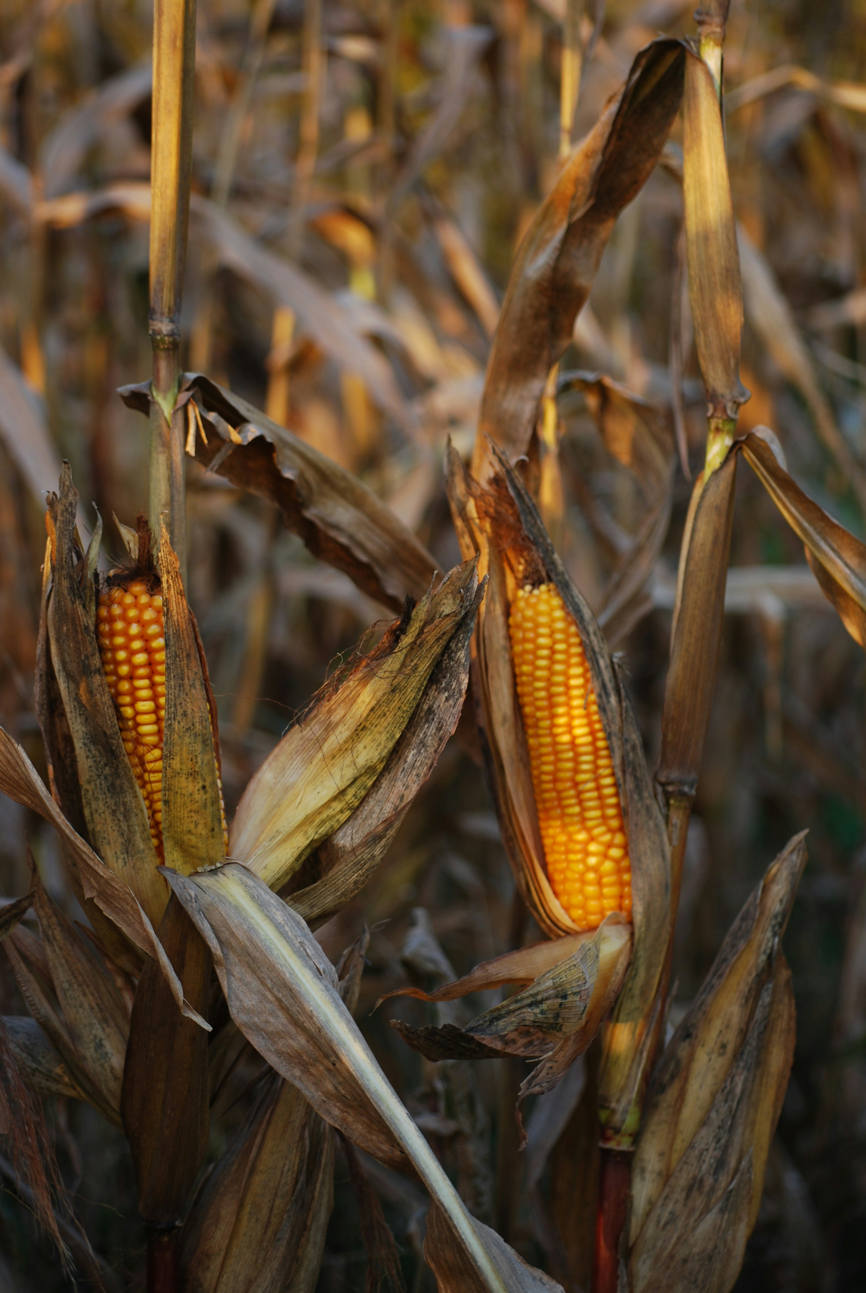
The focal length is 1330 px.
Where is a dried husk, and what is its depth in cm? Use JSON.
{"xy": [510, 767], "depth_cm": 61.5}
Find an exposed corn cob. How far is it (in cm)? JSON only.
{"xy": [570, 762], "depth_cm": 60.2}
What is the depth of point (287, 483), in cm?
65.1
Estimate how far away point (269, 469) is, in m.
0.65
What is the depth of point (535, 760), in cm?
61.3
